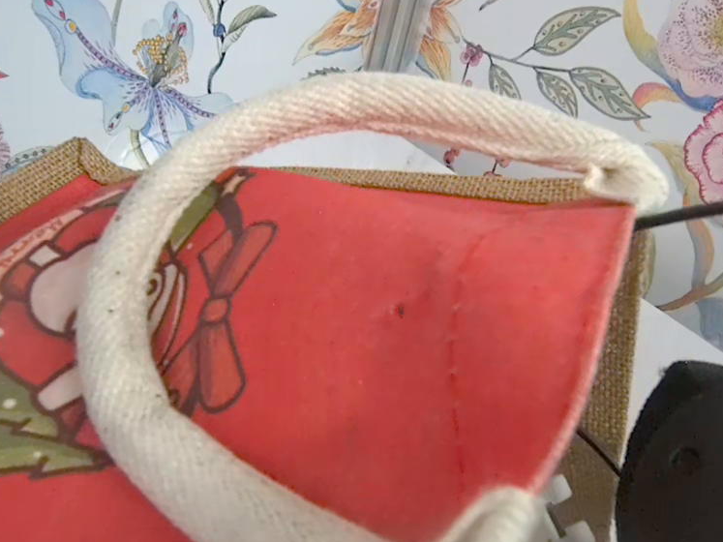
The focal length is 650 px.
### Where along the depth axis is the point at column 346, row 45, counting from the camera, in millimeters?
roughly 749 millimeters

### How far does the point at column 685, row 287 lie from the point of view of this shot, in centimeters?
roughly 65.2 centimeters

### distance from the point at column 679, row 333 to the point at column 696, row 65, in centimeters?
roughly 23.1 centimeters

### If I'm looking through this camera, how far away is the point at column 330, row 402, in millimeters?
roughly 131 millimeters

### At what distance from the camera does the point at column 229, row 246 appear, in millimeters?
roughly 164 millimeters

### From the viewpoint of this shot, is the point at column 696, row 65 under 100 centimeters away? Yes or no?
yes

